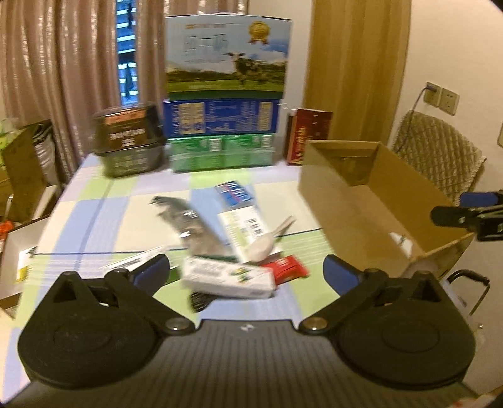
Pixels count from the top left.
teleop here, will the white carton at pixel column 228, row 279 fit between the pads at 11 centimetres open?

Yes.

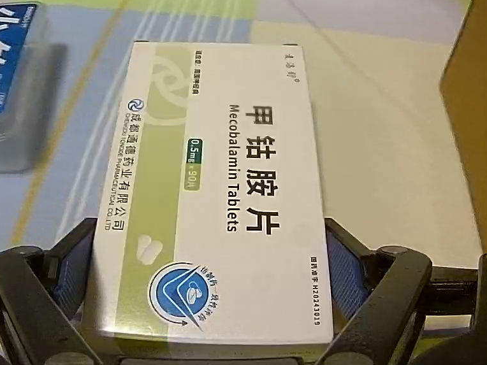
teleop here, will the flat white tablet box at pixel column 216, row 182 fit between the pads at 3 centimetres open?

No.

